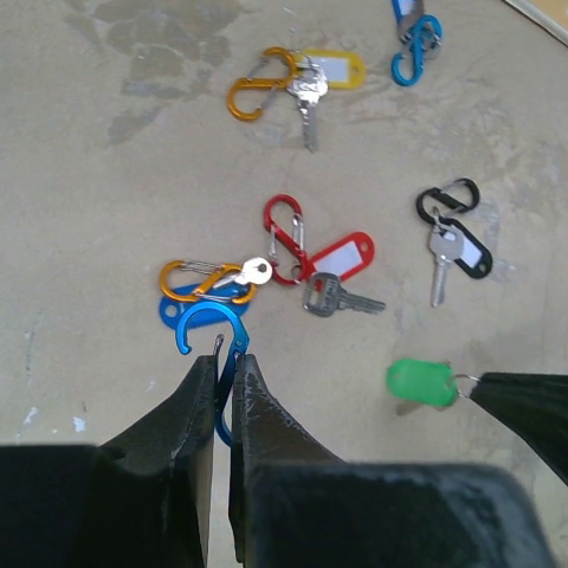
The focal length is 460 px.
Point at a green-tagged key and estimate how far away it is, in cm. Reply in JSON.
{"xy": [421, 381], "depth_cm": 25.4}
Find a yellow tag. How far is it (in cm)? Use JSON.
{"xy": [343, 68], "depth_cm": 28.2}
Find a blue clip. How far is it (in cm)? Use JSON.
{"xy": [238, 348], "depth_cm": 14.4}
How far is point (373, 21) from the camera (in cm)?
29.7
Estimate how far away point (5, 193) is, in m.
0.22
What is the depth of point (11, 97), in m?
0.22
